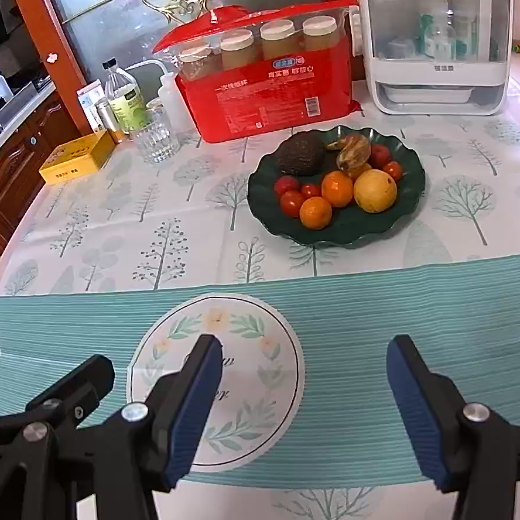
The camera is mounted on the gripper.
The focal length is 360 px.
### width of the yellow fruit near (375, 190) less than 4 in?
Yep

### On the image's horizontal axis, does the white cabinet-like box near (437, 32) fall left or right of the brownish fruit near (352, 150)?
right

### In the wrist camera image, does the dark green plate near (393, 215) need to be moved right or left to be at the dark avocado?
left

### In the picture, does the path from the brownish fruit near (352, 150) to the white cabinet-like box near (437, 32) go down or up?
up

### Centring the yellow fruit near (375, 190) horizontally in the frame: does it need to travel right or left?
left

